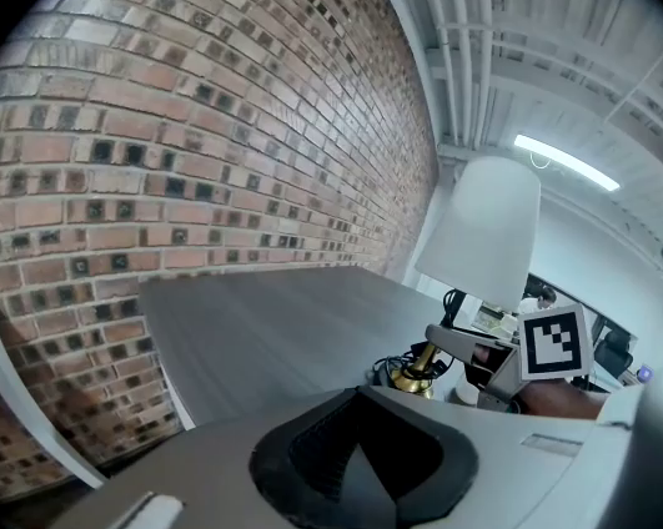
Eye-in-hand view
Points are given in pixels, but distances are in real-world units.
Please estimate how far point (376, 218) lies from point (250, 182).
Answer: About 99.8 centimeters apart.
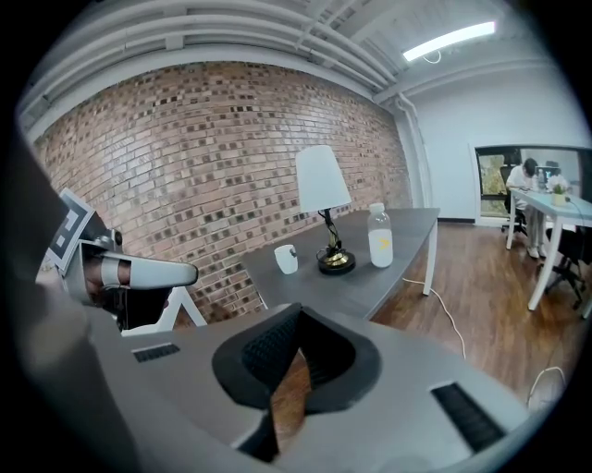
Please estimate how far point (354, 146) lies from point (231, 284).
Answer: About 178.4 centimeters apart.
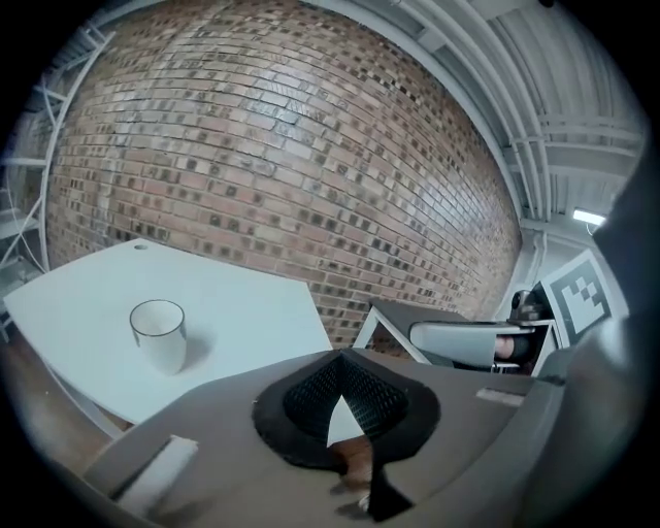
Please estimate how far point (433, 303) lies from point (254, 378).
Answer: About 136.9 centimeters apart.
